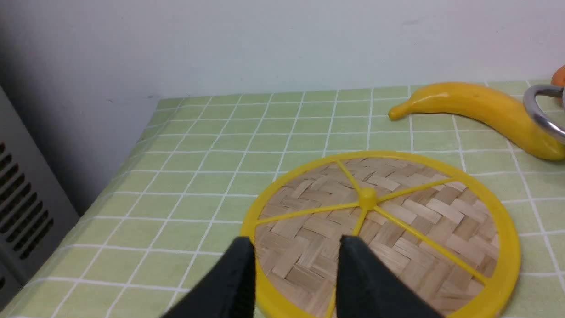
### From the camera, how far is point <301, 150>?
a. 47.4 cm
b. 5.5 cm
c. 11.3 cm
d. 23.2 cm
a. 47.4 cm

### Guess how far point <26, 99> is from the lens.
a. 72.5 cm
b. 41.5 cm
a. 72.5 cm

### So how far away from us is point <307, 147> in this picture?
a. 107.1 cm
b. 47.6 cm
c. 71.4 cm
b. 47.6 cm

### Measure the straight-line distance from point <454, 234> to point <301, 150>.
a. 10.1 cm
b. 20.5 cm
b. 20.5 cm

### Is point <238, 190> nearer to the point the photo was taken from than point <185, 300>?
a. No
b. Yes
a. No

### What's the distance from my viewpoint to point <542, 156>?
a. 39.4 cm
b. 13.0 cm
c. 22.7 cm
d. 68.7 cm
a. 39.4 cm

### how far away is point <454, 234> from the camera in this shot
a. 55.4 cm
b. 97.4 cm
c. 31.5 cm
c. 31.5 cm

### How far off is point <26, 99> from point <185, 300>?
a. 114.7 cm
b. 53.2 cm
c. 78.1 cm
c. 78.1 cm

